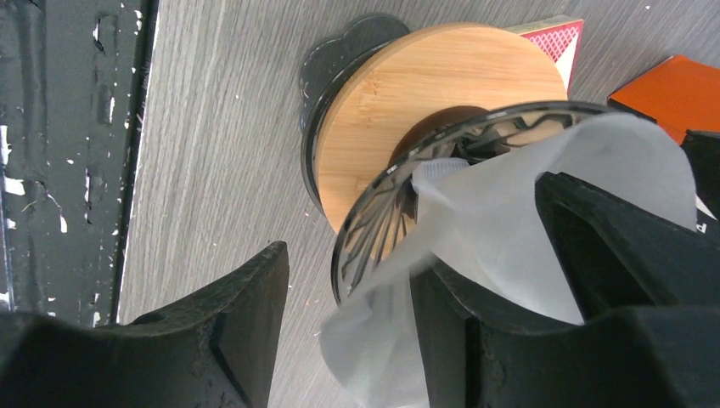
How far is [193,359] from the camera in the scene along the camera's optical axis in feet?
0.205

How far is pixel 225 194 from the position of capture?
0.255 metres

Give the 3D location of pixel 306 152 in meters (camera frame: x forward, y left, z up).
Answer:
(0.243, 0.033, 0.037)

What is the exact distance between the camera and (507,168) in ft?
0.373

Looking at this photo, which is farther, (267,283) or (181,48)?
(181,48)

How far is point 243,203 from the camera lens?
262 millimetres

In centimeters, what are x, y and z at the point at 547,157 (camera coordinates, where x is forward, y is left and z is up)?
(10.7, -5.6, 1.5)

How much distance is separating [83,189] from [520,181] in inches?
9.81

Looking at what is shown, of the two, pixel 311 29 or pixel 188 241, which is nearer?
pixel 311 29

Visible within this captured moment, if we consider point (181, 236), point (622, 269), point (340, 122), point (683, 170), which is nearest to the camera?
point (622, 269)

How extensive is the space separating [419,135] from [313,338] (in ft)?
0.926

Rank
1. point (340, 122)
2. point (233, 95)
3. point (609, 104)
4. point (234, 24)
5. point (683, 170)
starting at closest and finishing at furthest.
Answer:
point (683, 170), point (340, 122), point (234, 24), point (233, 95), point (609, 104)

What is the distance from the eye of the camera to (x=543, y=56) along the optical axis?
14.7 cm

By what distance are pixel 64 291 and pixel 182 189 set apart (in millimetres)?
125

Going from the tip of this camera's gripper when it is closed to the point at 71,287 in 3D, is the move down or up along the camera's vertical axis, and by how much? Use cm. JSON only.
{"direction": "down", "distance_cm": 4.0}

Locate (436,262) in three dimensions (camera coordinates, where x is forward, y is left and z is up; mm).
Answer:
(120, -27, -17)

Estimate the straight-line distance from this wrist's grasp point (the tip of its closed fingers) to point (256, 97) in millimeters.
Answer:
126

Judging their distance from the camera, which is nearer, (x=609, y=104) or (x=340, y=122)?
(x=340, y=122)

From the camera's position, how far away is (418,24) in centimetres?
21.9

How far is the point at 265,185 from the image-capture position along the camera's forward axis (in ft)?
0.847

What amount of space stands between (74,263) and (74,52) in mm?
147

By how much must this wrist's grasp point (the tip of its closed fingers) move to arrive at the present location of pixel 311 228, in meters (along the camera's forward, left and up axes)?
(0.140, 0.032, 0.003)

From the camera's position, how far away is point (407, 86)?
14.1cm

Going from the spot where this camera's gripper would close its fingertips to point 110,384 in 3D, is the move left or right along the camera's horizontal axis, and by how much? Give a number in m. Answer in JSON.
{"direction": "left", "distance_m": 0.029}

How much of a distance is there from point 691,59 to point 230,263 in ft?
1.295

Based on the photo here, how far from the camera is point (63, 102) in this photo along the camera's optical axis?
197mm

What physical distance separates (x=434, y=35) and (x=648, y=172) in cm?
8.2
